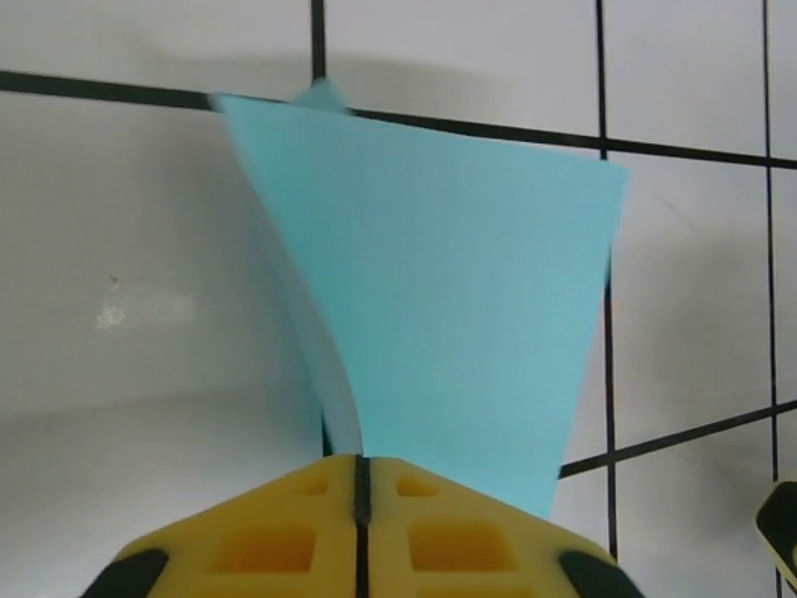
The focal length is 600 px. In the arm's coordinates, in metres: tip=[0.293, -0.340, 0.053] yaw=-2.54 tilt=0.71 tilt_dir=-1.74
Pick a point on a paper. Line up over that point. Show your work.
Paper: at (450, 255)
Where the gripper would land: (256, 426)
Error right in the picture: about 0.051 m
Error up in the picture: about 0.039 m
Picture right, in the arm's axes = (cos(yaw), sin(yaw)) = (cos(-2.54), sin(-2.54)) = (-0.824, -0.566)
Picture up, in the arm's axes = (-sin(yaw), cos(yaw)) = (0.566, -0.824)
Move = error right * picture right + error up * picture up = 0.051 * (-0.824, -0.566) + 0.039 * (0.566, -0.824) = (-0.020, -0.061) m
New position = tip + move = (0.293, -0.340) + (-0.020, -0.061) = (0.273, -0.401) m
Length of the move = sqrt((-0.020)^2 + (-0.061)^2) = 0.064 m
Lined up before moving (within 0.02 m)? 0.064 >= 0.02, so no
